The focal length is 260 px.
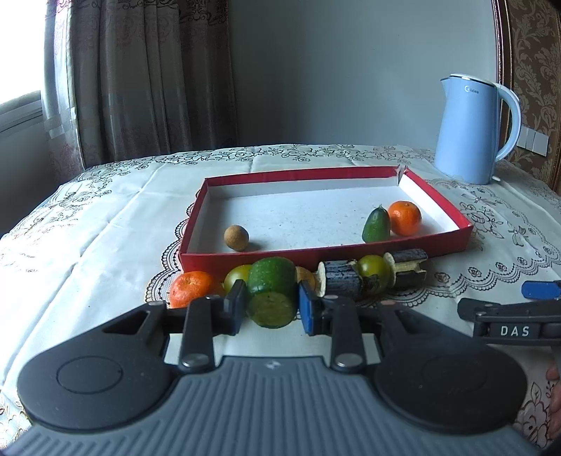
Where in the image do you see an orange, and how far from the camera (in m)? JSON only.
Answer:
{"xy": [405, 218], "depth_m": 0.267}

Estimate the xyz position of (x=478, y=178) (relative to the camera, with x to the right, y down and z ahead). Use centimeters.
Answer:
(44.1, -9.4, 42.7)

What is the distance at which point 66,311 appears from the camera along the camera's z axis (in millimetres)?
187

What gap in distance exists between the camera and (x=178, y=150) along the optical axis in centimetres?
94.8

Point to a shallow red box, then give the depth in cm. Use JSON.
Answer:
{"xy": [351, 251], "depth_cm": 21.9}

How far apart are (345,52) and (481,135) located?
77.2 centimetres

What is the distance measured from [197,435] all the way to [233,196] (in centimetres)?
35.8

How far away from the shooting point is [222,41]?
105.7cm

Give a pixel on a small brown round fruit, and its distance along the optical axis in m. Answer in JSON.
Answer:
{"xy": [237, 237], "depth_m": 0.259}

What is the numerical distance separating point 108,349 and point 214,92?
50.77 inches

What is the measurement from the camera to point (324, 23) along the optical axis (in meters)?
0.889

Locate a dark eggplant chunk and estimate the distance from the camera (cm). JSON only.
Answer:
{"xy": [342, 279], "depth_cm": 19.4}

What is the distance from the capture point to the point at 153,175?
1.589 ft

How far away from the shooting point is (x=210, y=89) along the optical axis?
1.092 m

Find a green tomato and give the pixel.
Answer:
(237,274)

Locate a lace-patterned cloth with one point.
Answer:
[105, 218]

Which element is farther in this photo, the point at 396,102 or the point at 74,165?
the point at 396,102

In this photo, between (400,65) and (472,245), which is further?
(400,65)

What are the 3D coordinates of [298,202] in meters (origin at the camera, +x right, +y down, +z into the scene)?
(0.035, -0.027, 0.359)

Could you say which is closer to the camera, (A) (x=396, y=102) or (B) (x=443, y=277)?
(B) (x=443, y=277)

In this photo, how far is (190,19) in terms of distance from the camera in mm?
861

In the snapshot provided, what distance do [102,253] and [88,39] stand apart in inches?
26.74

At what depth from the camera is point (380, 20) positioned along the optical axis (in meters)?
0.780
